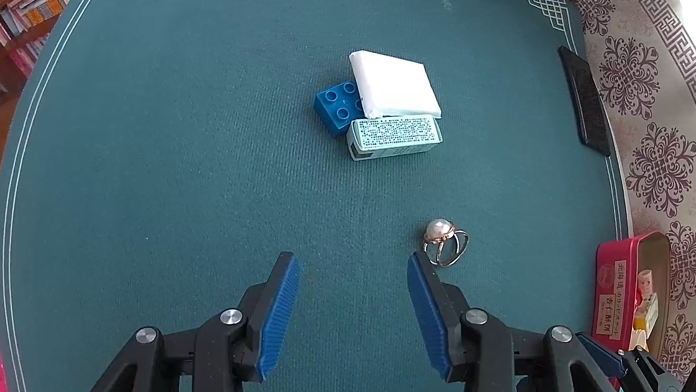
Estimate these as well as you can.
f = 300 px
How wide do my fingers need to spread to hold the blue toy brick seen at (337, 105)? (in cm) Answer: 3.1cm.
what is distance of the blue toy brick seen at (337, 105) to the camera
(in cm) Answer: 20.6cm.
